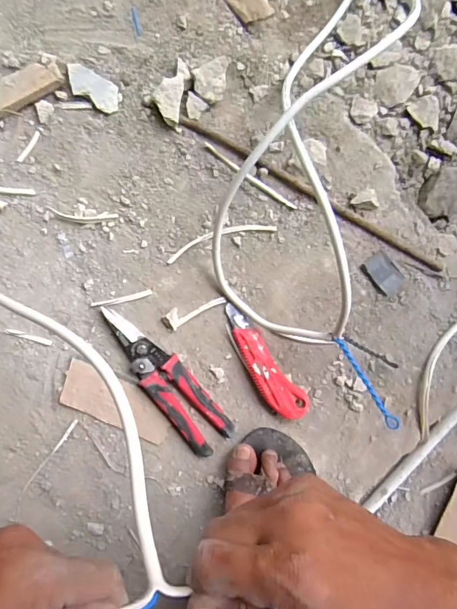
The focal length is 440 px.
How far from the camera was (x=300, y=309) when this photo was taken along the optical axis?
551 millimetres

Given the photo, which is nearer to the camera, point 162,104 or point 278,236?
point 162,104

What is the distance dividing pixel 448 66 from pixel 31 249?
53.9 centimetres

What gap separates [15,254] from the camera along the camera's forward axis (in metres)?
0.489

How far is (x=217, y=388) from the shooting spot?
540mm

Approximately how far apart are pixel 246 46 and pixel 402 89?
0.195m

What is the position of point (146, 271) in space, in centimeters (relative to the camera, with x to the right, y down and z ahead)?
(-9.7, -3.7, 51.4)

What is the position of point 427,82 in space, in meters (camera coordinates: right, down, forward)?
(0.234, -0.262, 0.580)

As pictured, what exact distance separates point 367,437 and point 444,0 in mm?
519

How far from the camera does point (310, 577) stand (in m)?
0.190

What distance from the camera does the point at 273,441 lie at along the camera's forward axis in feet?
1.746

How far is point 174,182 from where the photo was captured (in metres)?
0.517

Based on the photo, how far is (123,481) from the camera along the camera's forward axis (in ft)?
1.698

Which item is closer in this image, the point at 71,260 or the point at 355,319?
the point at 71,260

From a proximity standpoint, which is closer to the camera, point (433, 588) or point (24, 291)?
point (433, 588)

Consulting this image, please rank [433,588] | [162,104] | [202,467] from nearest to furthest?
[433,588] < [162,104] < [202,467]

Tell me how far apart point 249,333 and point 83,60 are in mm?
353

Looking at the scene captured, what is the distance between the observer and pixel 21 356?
490mm

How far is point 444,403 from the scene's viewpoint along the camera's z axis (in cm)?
59.0

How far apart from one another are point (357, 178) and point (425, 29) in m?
0.188

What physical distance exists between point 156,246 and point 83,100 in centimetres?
17.4

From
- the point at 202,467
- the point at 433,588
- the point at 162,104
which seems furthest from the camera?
the point at 202,467

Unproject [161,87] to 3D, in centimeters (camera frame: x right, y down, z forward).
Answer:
(-7.4, -23.0, 48.8)
